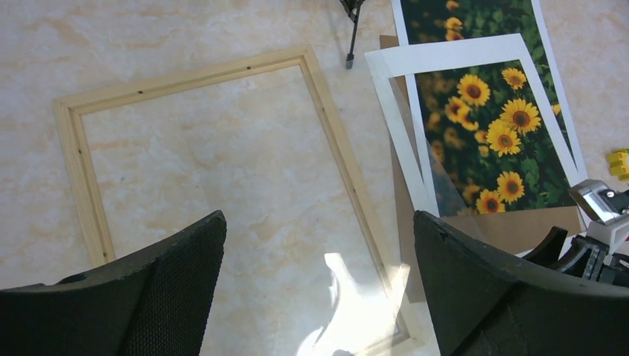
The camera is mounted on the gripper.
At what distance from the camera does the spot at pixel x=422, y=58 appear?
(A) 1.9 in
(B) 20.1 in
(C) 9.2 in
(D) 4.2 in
(B)
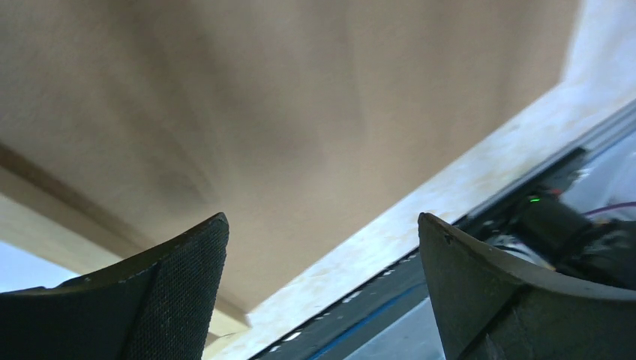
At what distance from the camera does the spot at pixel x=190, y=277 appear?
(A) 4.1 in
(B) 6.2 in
(A)
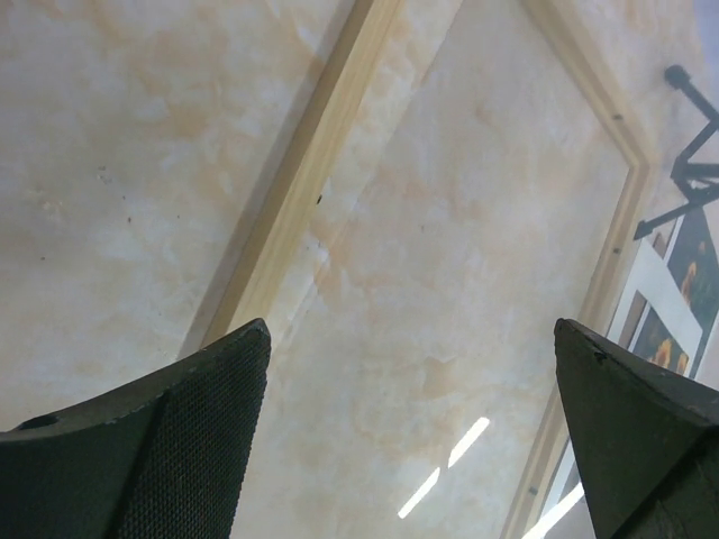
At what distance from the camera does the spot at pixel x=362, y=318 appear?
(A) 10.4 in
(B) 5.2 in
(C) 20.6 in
(A)
